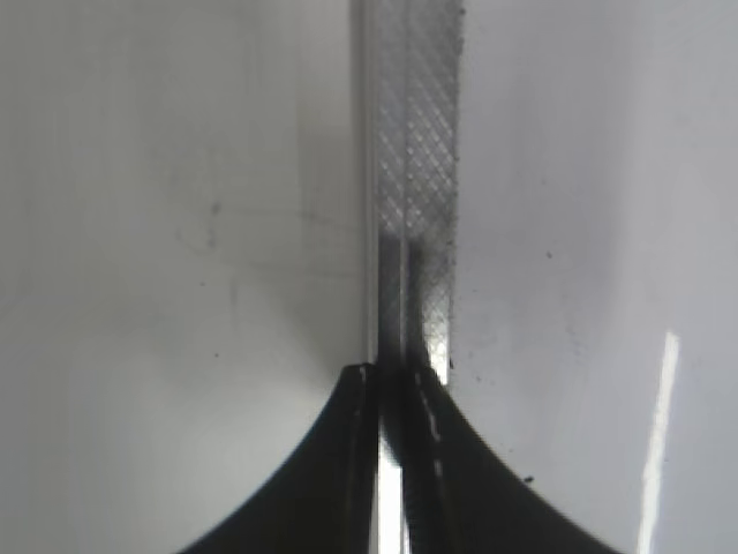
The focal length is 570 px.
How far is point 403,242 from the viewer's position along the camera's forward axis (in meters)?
0.11

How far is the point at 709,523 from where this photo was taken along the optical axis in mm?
146

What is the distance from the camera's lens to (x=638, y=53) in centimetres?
11.6

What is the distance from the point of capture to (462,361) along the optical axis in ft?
0.41

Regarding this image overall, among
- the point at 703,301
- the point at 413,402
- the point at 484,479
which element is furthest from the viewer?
the point at 703,301

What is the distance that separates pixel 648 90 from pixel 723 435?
3.40 inches

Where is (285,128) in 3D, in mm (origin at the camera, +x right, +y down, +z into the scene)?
(-17, -26, 113)

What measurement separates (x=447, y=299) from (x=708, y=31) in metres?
0.08

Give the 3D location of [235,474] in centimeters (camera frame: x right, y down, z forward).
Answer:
(-3.0, 4.8, 12.8)

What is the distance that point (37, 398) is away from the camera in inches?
4.64

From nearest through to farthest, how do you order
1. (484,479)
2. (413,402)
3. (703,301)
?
(484,479) → (413,402) → (703,301)

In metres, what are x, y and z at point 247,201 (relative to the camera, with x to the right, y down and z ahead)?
(-0.025, -0.011, 0.115)

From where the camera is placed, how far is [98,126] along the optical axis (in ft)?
0.35

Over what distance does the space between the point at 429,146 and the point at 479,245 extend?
0.03 m

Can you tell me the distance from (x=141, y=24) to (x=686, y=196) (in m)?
0.12

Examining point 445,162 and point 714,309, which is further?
point 714,309

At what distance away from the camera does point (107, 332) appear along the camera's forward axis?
0.383 feet

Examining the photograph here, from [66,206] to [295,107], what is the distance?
48 millimetres

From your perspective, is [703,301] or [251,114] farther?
[703,301]

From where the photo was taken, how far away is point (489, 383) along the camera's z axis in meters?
0.13

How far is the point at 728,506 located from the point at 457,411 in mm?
98

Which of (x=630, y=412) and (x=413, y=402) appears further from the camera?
(x=630, y=412)

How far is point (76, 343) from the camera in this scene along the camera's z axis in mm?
116
